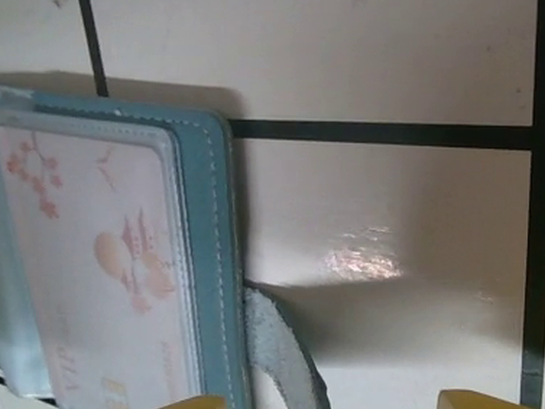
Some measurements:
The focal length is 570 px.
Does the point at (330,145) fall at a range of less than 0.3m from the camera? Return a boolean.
True
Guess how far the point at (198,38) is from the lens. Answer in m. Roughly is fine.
0.12m.
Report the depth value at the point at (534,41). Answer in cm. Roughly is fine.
8cm.
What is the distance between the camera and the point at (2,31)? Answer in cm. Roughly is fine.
15cm.
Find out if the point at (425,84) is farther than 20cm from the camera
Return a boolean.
False
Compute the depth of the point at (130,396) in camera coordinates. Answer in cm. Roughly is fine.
16cm.
